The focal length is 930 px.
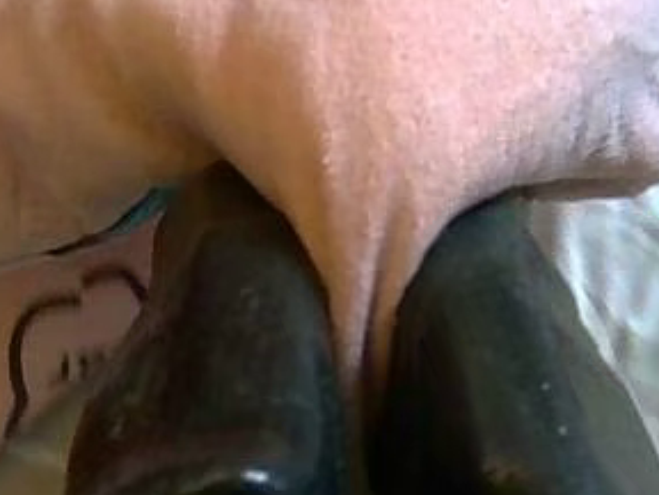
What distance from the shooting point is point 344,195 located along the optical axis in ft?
0.201

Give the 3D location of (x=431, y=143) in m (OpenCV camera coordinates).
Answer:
(0.007, -0.007, 0.063)

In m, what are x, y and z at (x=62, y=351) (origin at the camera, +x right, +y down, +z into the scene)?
(-0.089, 0.035, 0.299)

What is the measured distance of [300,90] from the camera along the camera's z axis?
0.065 meters

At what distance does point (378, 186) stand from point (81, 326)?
254mm

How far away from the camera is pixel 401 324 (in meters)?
0.061

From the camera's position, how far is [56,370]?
0.984 feet

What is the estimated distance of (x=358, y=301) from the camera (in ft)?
0.198

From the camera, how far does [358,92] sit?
0.064 metres

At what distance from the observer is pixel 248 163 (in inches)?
2.66

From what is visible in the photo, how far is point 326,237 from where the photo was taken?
0.061 metres

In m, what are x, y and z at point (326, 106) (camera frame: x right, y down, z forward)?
(0.000, -0.010, 0.064)

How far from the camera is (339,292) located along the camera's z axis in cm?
6.0
